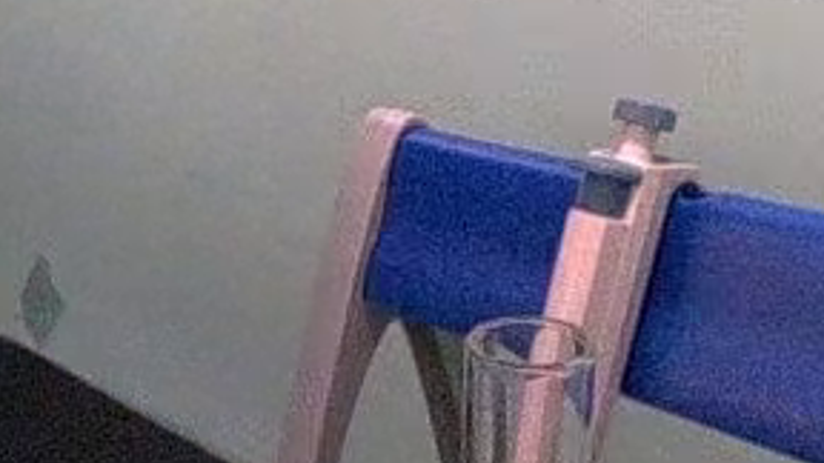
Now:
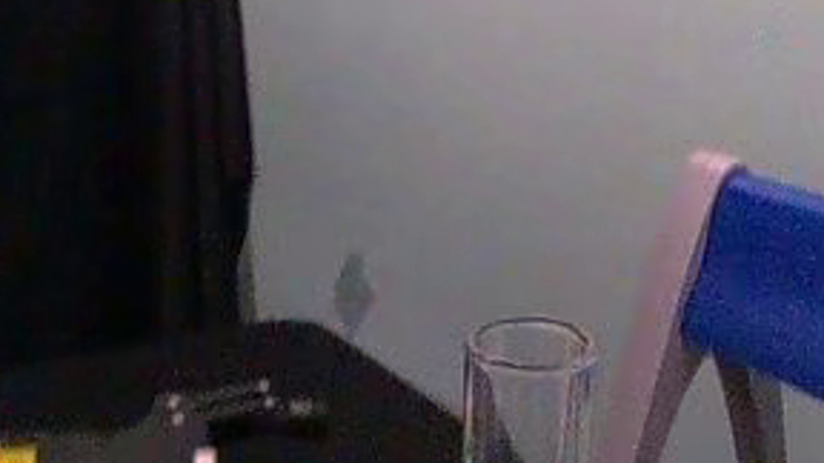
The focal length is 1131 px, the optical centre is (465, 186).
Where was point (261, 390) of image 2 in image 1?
out of view
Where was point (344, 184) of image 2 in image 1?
[26, 184]
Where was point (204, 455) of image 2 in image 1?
out of view
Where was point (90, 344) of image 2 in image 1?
out of view
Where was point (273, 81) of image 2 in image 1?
out of view
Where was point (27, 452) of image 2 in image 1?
out of view
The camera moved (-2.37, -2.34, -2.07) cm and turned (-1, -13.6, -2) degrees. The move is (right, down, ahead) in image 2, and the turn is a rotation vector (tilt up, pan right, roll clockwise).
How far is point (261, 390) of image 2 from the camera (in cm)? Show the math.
Match in image 1: out of view, so can't triangulate
Depth by eye ≈ 51.7 cm
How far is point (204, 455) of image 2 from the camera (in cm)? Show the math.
Match in image 1: out of view, so can't triangulate
Depth by eye ≈ 47.5 cm
